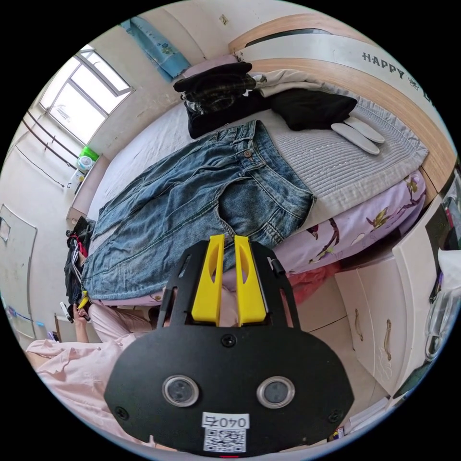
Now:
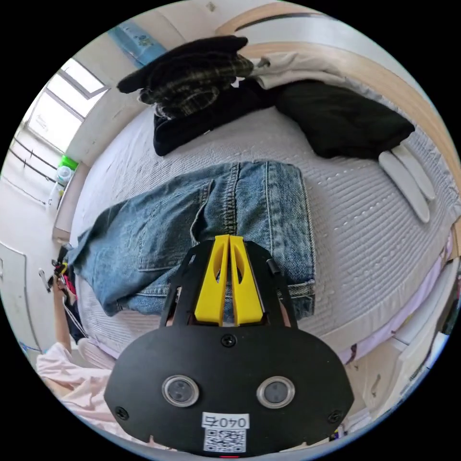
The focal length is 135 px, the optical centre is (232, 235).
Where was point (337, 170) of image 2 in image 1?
[301, 134]
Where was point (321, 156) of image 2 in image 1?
[293, 130]
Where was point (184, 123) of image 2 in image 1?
[212, 116]
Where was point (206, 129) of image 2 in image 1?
[226, 122]
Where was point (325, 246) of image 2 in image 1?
[292, 161]
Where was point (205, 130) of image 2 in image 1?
[225, 123]
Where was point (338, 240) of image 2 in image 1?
[300, 159]
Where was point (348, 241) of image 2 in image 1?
[307, 159]
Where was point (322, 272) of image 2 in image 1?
[292, 172]
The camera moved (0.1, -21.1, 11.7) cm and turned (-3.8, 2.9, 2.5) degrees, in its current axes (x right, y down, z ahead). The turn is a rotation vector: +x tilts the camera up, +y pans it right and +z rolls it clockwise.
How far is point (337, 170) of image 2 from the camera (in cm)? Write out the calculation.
In image 1: (301, 134)
Lens distortion: too large to triangulate
Depth ≈ 16.5 cm
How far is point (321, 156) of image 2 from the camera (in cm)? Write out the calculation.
In image 1: (293, 130)
Lens distortion: too large to triangulate
Depth ≈ 18.0 cm
